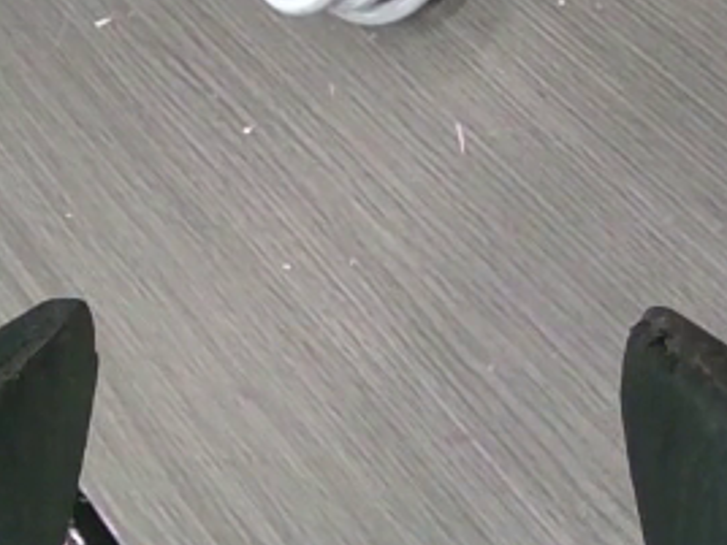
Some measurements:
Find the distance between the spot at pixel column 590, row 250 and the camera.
33.7cm
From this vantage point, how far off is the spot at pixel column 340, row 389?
36.7cm
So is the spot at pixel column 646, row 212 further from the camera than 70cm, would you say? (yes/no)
no
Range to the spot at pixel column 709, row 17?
32.8cm
